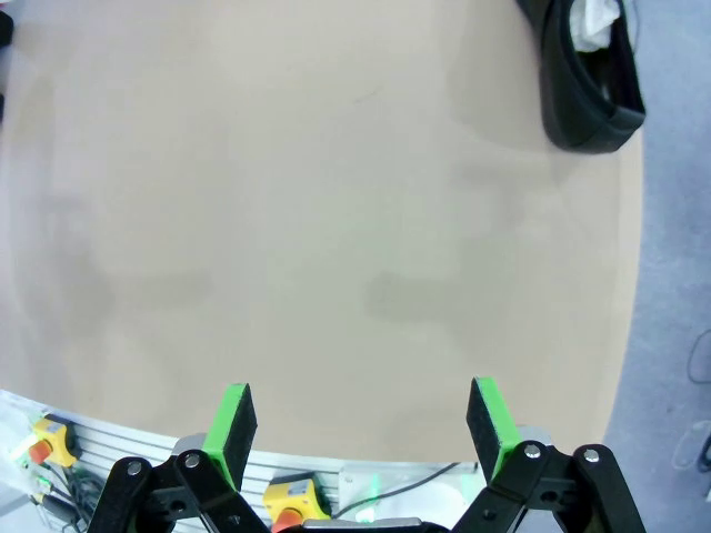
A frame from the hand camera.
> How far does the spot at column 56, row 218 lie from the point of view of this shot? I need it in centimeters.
36.8cm.
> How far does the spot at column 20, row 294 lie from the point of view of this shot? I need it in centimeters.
39.3cm.
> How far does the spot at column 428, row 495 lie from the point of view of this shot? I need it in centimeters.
48.9cm.
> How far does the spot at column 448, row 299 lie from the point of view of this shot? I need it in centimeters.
34.1cm.
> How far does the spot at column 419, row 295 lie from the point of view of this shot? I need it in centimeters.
34.3cm.
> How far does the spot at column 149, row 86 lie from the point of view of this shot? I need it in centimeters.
33.2cm.
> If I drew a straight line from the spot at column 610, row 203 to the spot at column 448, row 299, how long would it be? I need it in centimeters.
17.6cm.
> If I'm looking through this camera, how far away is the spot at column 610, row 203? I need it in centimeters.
31.1cm.
